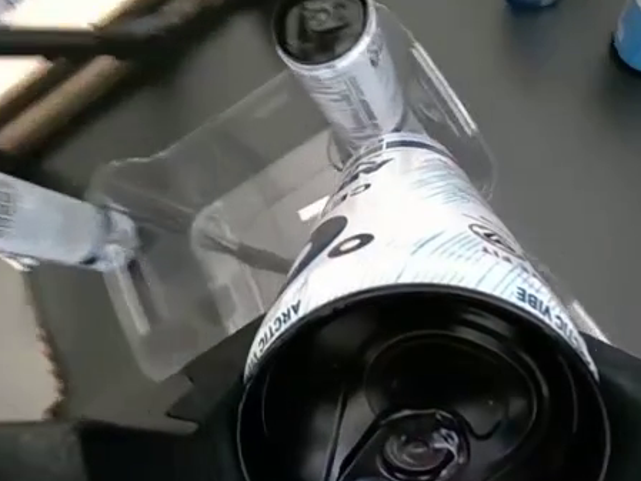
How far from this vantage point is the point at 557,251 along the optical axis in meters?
0.338

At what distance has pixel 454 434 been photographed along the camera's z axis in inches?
2.72

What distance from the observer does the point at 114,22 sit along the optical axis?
0.460 meters

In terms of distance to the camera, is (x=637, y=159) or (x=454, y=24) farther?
(x=454, y=24)

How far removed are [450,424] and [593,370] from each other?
22 mm

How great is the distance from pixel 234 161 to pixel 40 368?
0.930 feet

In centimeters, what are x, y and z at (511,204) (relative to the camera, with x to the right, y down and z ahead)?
(15.2, -2.8, 35.5)

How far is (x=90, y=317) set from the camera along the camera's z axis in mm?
467

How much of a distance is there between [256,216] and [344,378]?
1.193 feet

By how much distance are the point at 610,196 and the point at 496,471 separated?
13.11 inches

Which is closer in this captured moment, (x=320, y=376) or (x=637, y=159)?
(x=320, y=376)

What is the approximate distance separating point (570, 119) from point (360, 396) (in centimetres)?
36.2

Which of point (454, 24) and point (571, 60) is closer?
point (571, 60)

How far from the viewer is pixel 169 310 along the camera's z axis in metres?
0.439

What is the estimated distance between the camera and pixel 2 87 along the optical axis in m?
0.555

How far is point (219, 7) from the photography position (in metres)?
0.483

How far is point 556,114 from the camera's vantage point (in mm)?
357

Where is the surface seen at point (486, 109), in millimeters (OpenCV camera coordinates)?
(139, -110, 377)

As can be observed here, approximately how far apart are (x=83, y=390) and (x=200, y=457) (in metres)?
0.486

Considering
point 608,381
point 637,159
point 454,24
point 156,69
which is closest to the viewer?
point 608,381

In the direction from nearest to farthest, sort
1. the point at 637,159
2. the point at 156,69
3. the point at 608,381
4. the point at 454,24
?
the point at 608,381 → the point at 637,159 → the point at 454,24 → the point at 156,69

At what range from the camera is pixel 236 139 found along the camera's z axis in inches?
17.79

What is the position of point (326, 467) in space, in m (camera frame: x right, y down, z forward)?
(0.001, 0.035, 0.072)
